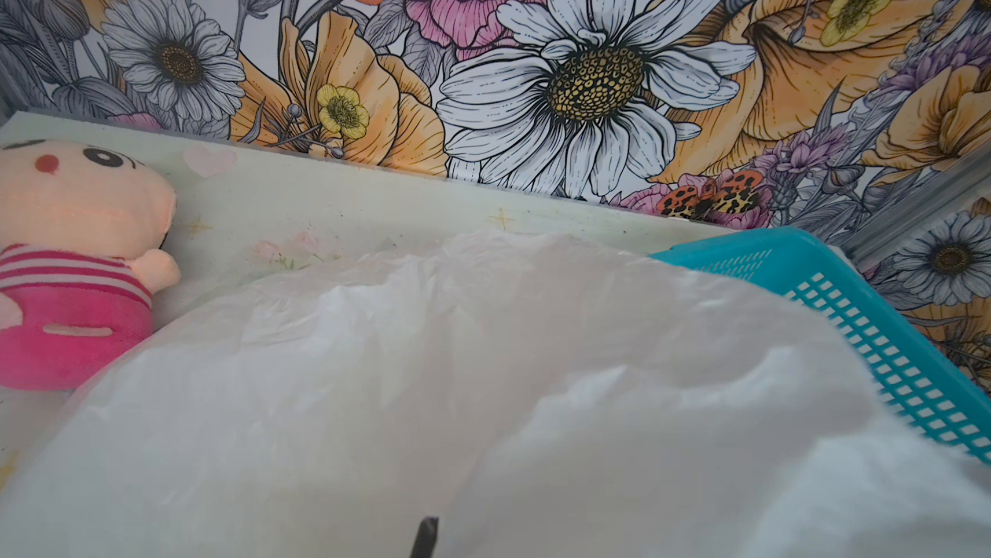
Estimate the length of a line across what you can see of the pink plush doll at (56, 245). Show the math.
True size ≈ 16.5 cm
Edges: (21, 389), (81, 144)
Size in the image = √((81 − 21)² + (389 − 144)²) = 252 px
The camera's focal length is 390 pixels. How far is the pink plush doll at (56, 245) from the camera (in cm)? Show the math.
Distance = focal length × true size / size in the image = 390 × 16.5 / 252 = 25.5 cm
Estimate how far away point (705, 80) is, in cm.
44.5
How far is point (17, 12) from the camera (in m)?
0.365
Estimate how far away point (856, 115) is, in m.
0.485
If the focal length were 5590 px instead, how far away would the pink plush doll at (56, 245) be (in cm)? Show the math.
Distance = focal length × true size / size in the image = 5590 × 16.5 / 252 = 366.0 cm
